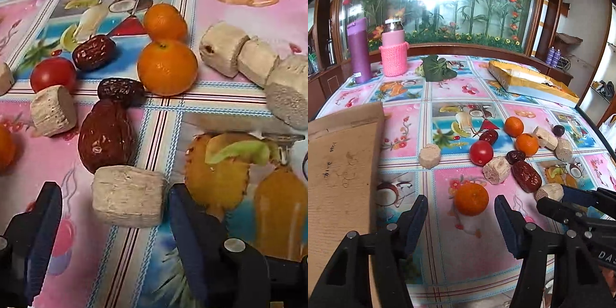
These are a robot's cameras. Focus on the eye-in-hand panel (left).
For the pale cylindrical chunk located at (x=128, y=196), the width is 1.3 inches.
